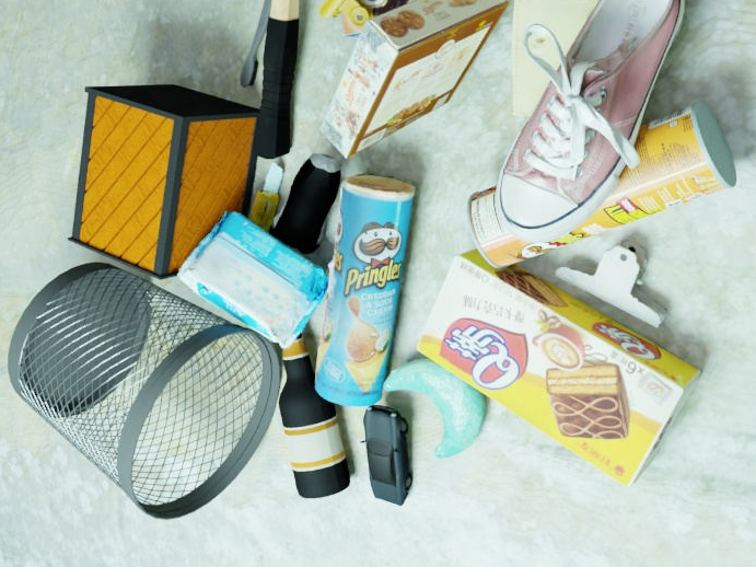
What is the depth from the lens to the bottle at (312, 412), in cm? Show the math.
Edges: (293, 342), (327, 495)
True size parallel to the image plane: about 16.9 cm
Size in the image = sqrt((327 - 293)^2 + (495 - 342)^2) = 157 px
Focal length: about 1000 px
Distance = focal length * true size / size in the image = 1000 * 16.9 / 157 = 107.6 cm
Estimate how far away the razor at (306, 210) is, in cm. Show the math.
Edges: (331, 156), (290, 247)
True size parallel to the image plane: about 10.1 cm
Size in the image = sqrt((331 - 290)^2 + (247 - 156)^2) = 100 px
Distance = focal length * true size / size in the image = 1000 * 10.1 / 100 = 101.0 cm
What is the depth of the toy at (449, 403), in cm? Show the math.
Edges: (408, 361), (472, 443)
True size parallel to the image plane: about 10.4 cm
Size in the image = sqrt((472 - 408)^2 + (443 - 361)^2) = 104 px
Distance = focal length * true size / size in the image = 1000 * 10.4 / 104 = 100.0 cm
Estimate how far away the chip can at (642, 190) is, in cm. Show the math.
Edges: (472, 231), (727, 141)
True size parallel to the image plane: about 23.4 cm
Size in the image = sqrt((727 - 472)^2 + (231 - 141)^2) = 270 px
Distance = focal length * true size / size in the image = 1000 * 23.4 / 270 = 86.7 cm
